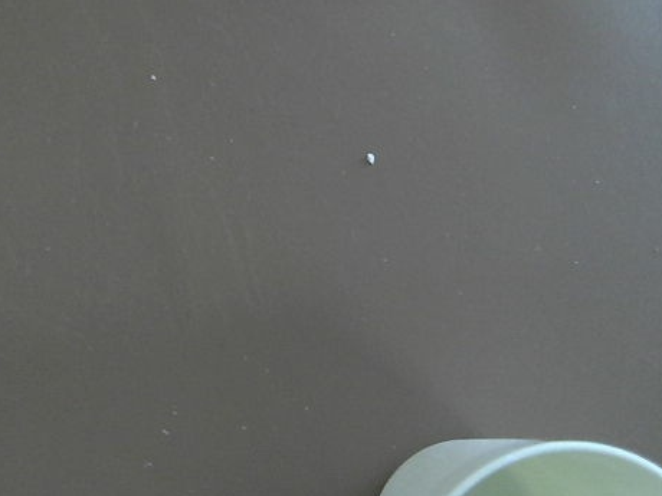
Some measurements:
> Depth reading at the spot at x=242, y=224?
216 mm
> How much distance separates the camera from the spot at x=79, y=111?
217 mm
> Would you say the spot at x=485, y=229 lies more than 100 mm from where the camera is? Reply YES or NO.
YES
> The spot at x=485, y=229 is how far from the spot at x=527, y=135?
37 mm
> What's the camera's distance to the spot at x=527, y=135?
230 mm
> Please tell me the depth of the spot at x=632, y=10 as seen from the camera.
242 mm
